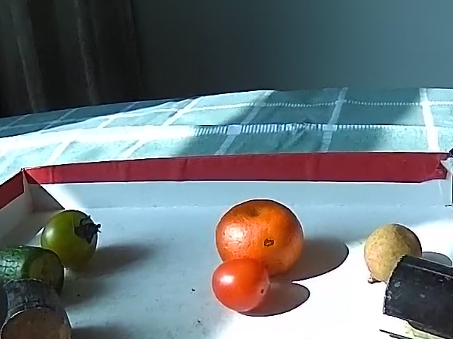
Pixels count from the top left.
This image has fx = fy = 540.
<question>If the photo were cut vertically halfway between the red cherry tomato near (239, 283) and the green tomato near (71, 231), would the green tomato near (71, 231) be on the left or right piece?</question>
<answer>Left</answer>
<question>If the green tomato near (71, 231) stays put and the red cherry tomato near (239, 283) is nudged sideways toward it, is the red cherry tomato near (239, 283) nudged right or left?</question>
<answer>Left</answer>
